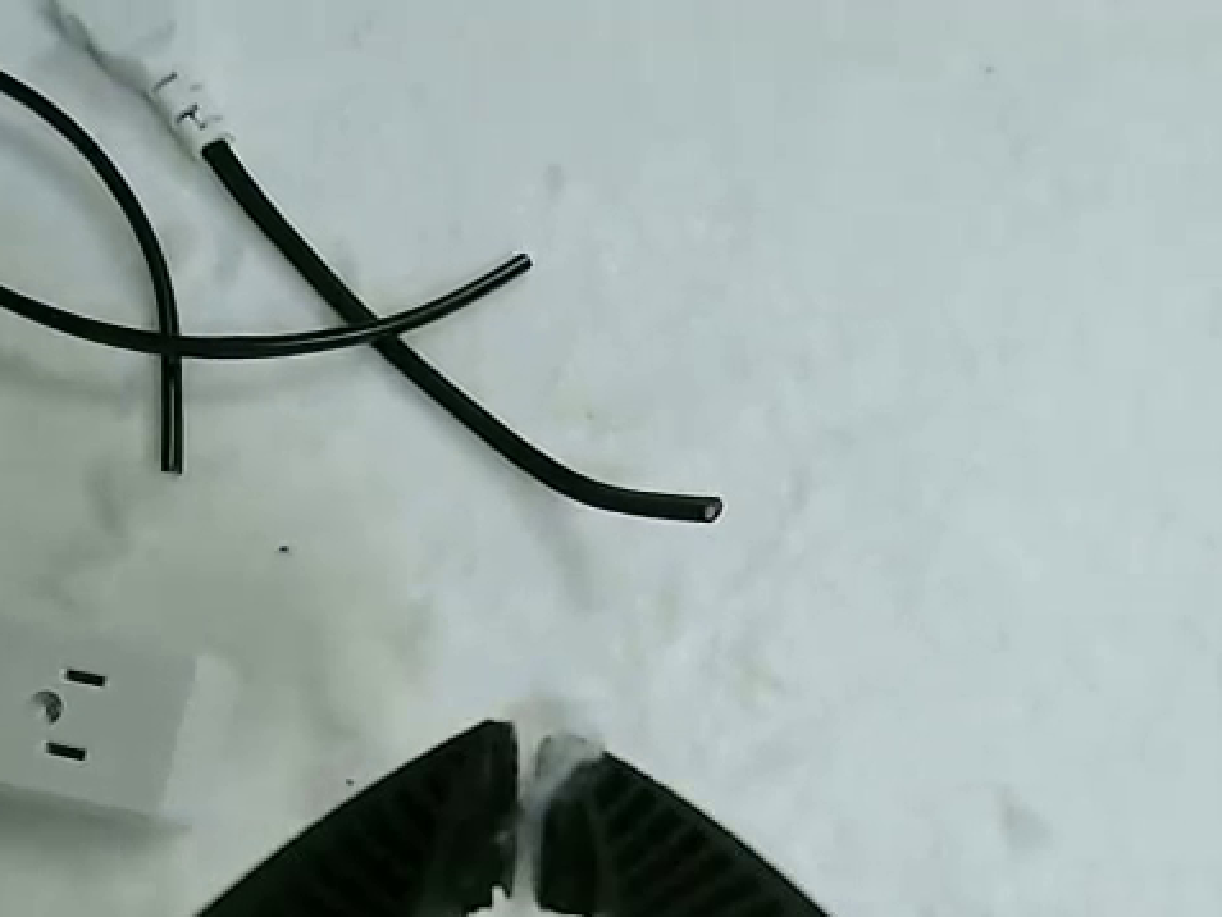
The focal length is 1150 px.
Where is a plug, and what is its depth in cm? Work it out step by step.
Pixel: (85, 723)
Edges: (27, 799), (61, 636)
Span in the image = sqrt((61 - 27)^2 + (799 - 636)^2) = 167 px
Actual span: about 2.6 cm
Distance = focal length * actual span / span in the image = 1150 * 2.6 / 167 = 17.9 cm
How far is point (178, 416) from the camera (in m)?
0.21
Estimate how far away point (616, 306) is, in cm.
22.2
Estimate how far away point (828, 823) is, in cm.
20.5
